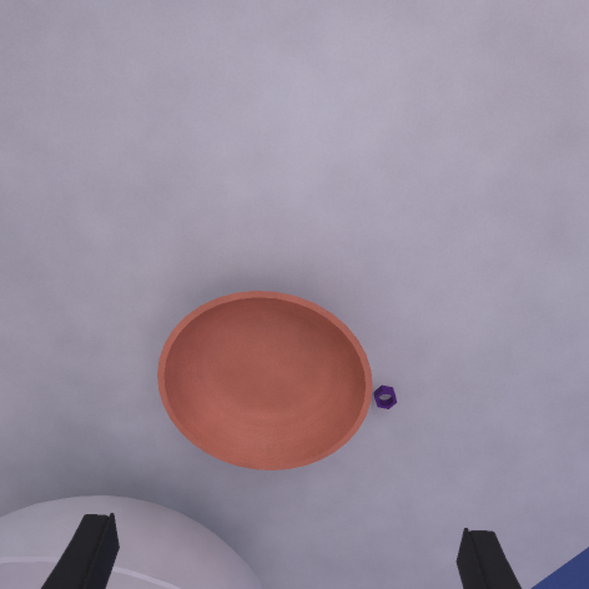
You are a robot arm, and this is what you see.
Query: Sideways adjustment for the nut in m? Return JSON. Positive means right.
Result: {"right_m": 0.043}
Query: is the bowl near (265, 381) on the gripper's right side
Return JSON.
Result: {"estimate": false}
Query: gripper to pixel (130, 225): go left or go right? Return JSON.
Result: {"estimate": "left"}
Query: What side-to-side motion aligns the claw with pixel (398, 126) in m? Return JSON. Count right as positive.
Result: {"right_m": 0.039}
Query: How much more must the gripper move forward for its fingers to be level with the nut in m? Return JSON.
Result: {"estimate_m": 0.126}
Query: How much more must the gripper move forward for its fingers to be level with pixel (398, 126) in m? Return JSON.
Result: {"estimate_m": 0.131}
